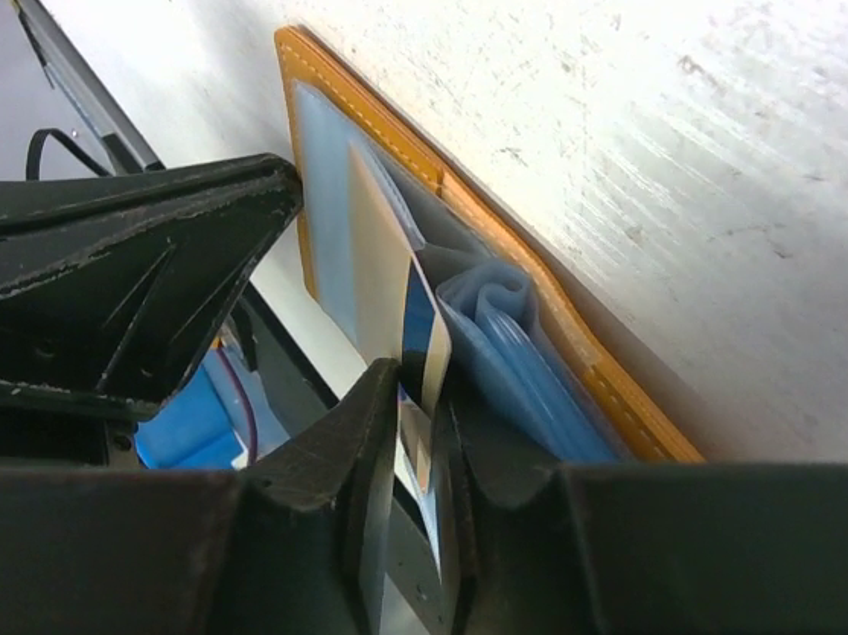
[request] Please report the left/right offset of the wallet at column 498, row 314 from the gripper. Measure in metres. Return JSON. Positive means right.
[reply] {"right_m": 0.015}
